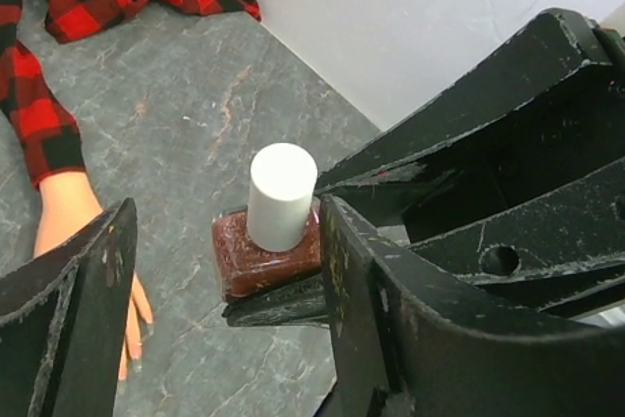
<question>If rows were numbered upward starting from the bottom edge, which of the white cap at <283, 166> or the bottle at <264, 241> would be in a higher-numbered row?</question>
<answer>the white cap</answer>
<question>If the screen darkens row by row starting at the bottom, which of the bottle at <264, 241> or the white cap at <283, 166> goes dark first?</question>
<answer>the bottle</answer>
